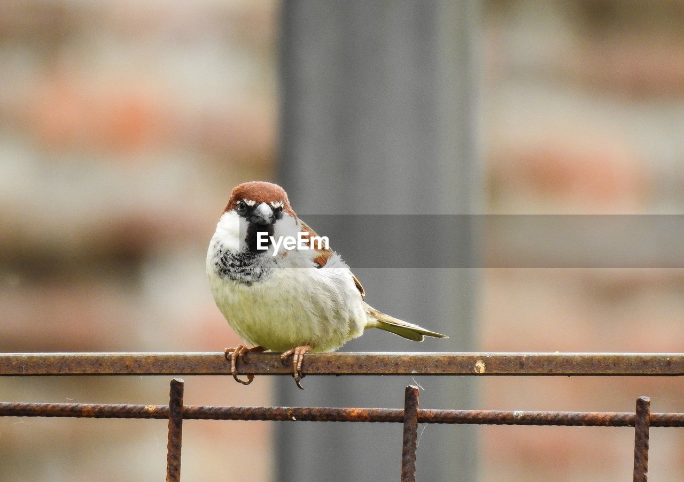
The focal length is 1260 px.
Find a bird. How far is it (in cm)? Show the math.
Pixel: (286, 283)
Edge pixels: (219, 220), (420, 341)
Size in pixels = √((420 - 219)² + (341 - 220)²) = 235 px
Real size ≈ 9.6 cm
Distance = focal length · real size / size in pixels = 1260 · 9.6 / 235 = 51.5 cm
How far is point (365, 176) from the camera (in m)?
0.50
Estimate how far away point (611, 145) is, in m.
0.59
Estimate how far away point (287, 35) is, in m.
0.50
